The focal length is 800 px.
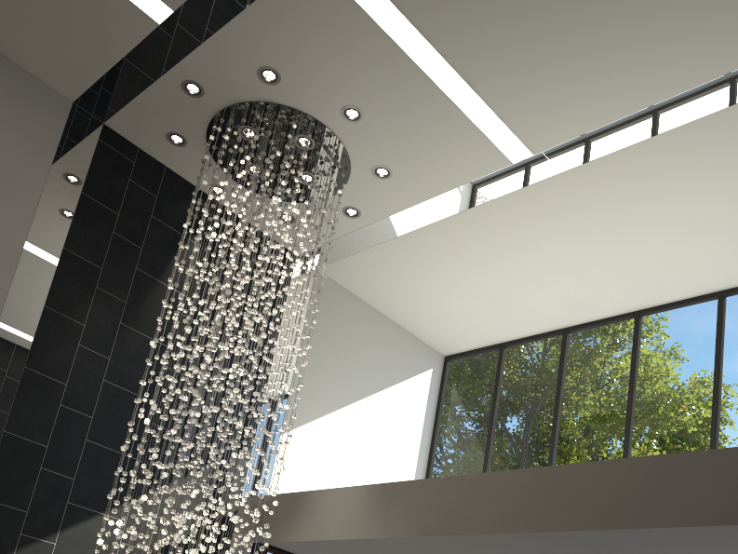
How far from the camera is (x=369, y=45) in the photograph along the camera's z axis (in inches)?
252

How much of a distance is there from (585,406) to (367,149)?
141 inches

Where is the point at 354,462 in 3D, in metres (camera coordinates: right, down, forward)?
(-0.16, 2.04, 8.82)

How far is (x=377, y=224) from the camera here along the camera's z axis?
8259mm

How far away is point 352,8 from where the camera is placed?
6156mm

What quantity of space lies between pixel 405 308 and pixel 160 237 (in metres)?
3.06

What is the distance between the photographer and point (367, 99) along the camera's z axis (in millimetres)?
6853

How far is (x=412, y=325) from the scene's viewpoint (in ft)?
32.5

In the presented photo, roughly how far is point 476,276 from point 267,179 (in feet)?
7.86

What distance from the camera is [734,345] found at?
25.5 feet

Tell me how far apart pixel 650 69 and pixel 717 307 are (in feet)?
9.80

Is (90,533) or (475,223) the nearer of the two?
(90,533)

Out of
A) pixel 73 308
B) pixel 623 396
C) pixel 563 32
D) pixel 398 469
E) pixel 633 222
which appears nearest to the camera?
pixel 563 32

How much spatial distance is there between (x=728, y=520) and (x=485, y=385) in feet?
17.0

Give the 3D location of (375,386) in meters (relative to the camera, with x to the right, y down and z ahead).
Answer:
(0.08, 1.27, 9.38)

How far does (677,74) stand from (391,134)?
2229 mm

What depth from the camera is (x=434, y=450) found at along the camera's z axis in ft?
32.1

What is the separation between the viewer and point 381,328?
31.8 feet

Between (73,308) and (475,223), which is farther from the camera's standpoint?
(475,223)

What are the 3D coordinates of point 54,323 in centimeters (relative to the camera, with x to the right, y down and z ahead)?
(-262, 39, 677)

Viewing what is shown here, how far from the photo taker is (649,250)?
7834mm

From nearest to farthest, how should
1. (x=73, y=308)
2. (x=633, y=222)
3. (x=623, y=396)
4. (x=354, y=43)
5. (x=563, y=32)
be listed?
(x=563, y=32) < (x=354, y=43) < (x=73, y=308) < (x=633, y=222) < (x=623, y=396)

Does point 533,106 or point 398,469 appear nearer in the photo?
point 533,106
